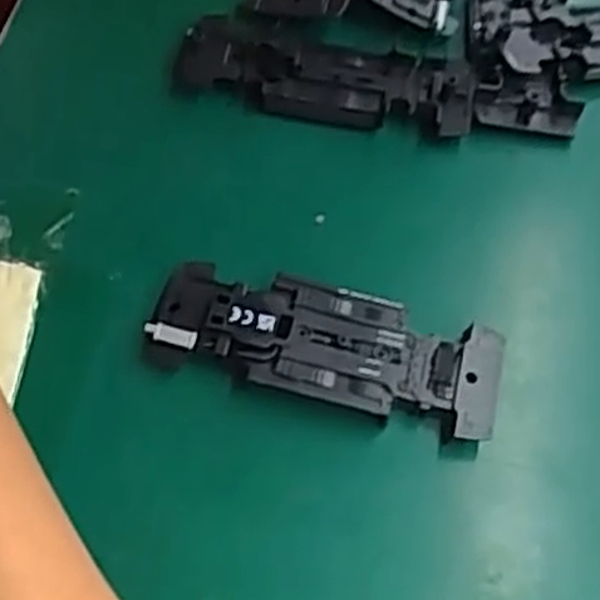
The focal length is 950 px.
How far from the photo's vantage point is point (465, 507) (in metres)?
0.33

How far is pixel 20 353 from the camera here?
0.35 metres

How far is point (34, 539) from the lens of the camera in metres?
0.26

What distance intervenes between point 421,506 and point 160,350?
108mm

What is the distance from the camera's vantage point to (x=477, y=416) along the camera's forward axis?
33.8cm

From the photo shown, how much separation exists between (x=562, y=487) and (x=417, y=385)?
6.3cm

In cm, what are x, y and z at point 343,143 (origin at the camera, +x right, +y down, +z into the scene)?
(1.8, -6.7, 41.4)

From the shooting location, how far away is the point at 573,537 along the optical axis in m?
0.33

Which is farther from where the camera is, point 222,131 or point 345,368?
point 222,131

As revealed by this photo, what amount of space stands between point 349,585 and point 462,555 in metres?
0.04

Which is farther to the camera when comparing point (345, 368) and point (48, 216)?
point (48, 216)

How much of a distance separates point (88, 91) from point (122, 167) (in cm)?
3.9

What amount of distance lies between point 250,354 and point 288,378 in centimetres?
1.7

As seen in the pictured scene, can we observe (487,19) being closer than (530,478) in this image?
No

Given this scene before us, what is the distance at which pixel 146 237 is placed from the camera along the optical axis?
38.4 cm

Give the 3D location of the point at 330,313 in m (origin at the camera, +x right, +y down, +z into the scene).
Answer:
(0.011, 0.005, 0.352)

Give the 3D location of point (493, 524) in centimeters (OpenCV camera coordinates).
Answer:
(6.7, 7.7, 32.6)

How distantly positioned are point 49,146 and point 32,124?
1.3cm

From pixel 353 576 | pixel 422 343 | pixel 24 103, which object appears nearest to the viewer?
pixel 353 576

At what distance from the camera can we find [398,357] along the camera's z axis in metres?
0.35

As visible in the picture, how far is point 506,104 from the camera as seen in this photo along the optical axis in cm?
42.4

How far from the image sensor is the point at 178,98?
1.358ft

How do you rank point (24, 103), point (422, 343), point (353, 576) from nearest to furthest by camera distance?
point (353, 576) → point (422, 343) → point (24, 103)
